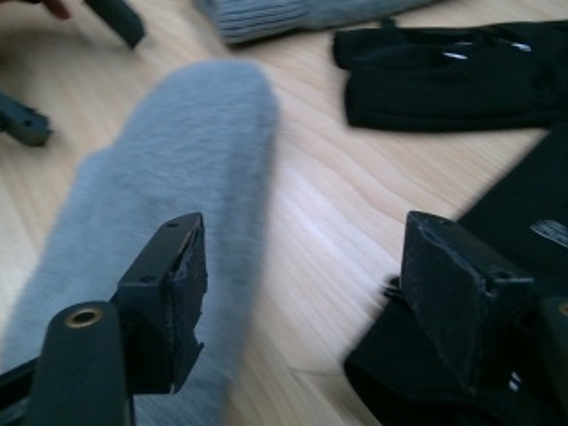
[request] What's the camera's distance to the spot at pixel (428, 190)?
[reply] 201 mm.
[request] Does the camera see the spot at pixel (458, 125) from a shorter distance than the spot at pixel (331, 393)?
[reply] No.
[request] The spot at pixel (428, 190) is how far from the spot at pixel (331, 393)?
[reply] 112 mm.
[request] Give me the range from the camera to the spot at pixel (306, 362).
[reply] 154 mm.
